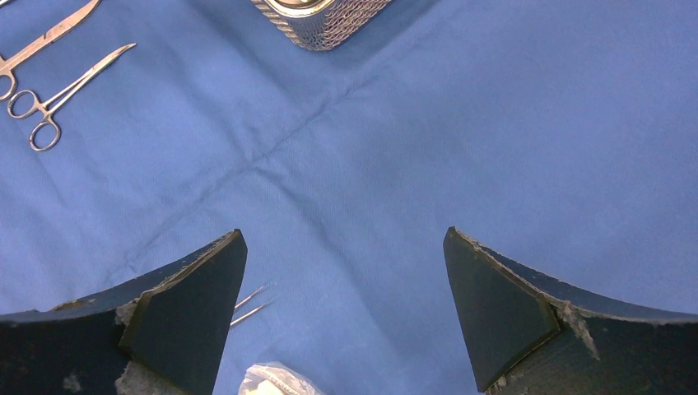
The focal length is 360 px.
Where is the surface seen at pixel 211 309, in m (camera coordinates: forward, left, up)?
(0.111, 0.043, -0.035)

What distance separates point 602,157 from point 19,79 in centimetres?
49.7

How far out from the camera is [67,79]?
31.3 centimetres

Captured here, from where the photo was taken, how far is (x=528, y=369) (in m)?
0.08

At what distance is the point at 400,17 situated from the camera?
0.975 ft

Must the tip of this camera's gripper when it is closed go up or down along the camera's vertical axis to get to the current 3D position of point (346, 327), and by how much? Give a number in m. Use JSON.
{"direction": "down", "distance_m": 0.078}

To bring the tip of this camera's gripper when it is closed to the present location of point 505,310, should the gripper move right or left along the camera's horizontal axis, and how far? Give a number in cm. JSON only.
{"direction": "right", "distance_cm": 4.3}

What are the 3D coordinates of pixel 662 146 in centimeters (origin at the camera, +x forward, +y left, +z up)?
(26.5, -23.7, 3.9)

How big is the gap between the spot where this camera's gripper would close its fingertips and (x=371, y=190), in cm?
13.1

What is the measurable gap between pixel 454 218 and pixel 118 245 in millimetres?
268

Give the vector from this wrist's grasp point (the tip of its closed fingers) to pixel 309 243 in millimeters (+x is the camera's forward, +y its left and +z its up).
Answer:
(125, 28, -18)

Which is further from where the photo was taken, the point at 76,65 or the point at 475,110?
the point at 76,65

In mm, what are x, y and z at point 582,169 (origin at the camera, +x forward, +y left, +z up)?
(267, -178, 22)

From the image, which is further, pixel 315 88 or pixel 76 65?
pixel 76 65

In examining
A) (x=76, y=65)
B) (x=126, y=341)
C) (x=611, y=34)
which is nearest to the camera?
(x=126, y=341)

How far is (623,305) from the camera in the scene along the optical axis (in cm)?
7.3

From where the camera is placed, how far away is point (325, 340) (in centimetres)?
26.3

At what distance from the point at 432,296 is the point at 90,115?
0.32 metres

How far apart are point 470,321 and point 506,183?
17.9cm

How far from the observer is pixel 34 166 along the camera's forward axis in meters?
0.30

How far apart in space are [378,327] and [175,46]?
29.0cm

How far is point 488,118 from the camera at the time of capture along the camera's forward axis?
0.28 metres

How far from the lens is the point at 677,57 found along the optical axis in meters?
0.28

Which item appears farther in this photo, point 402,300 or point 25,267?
point 25,267

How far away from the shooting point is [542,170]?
0.27m

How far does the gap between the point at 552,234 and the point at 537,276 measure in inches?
7.69

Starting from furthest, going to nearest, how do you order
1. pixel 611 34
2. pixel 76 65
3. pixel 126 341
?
pixel 76 65
pixel 611 34
pixel 126 341
